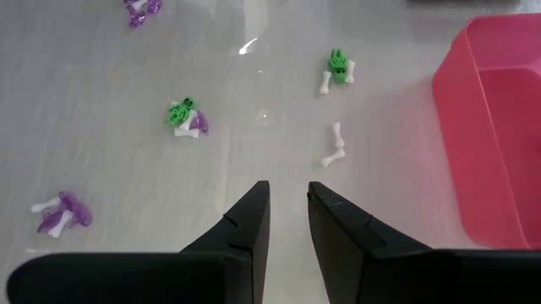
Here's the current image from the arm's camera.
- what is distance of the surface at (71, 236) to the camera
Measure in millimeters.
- About 244mm.
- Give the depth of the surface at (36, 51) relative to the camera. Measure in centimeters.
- About 30.5cm.
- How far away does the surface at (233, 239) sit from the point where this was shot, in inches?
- About 2.5in.
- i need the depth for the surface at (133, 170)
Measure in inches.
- About 10.2in.
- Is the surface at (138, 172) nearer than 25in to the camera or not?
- Yes.
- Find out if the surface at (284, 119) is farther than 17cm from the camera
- Yes.
